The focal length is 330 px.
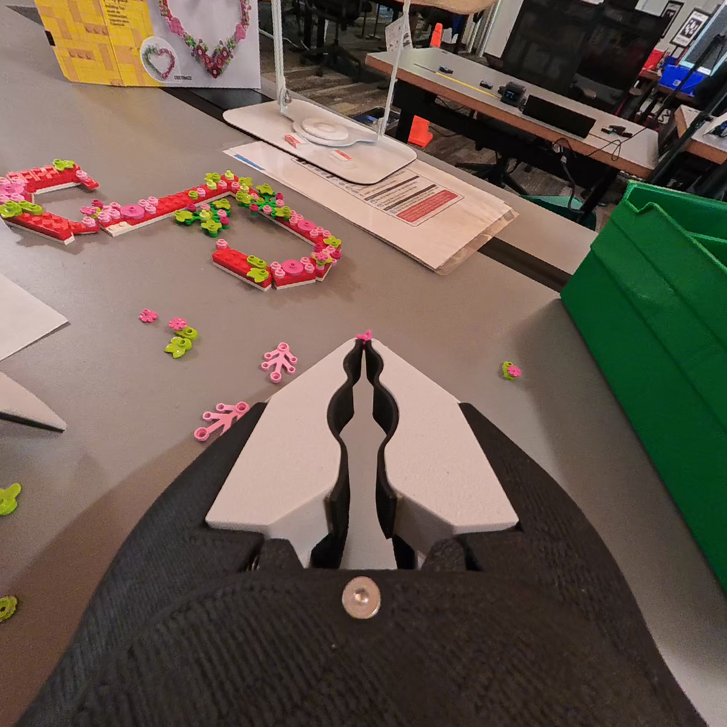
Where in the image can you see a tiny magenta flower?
(364,335)

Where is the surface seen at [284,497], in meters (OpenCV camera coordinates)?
(-0.017, 0.029, 0.069)

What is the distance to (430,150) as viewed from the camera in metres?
2.811

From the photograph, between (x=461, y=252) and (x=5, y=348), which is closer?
(x=5, y=348)

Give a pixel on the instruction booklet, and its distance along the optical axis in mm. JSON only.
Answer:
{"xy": [4, 314], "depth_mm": 191}

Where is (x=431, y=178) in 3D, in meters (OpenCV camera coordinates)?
(0.092, -0.245, 0.440)

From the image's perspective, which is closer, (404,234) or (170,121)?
(404,234)

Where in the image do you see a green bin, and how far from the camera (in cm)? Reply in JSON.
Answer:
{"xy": [671, 318], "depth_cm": 21.1}

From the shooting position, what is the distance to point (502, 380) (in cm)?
24.1

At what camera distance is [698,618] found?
164 mm

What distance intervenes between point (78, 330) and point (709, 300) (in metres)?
0.372

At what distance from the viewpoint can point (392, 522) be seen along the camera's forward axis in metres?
0.073

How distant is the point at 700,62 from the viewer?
215.8 cm

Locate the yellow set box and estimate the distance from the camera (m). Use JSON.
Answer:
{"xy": [143, 31], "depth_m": 0.404}

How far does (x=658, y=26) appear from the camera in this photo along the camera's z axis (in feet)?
6.910

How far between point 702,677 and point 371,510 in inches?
6.70

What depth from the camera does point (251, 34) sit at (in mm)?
469

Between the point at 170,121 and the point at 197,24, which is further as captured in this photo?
the point at 197,24

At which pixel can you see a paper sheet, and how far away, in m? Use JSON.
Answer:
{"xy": [418, 208], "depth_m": 0.374}

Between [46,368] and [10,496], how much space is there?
0.071 meters

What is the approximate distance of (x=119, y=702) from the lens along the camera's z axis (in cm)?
4.0

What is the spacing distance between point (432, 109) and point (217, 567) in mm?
1842
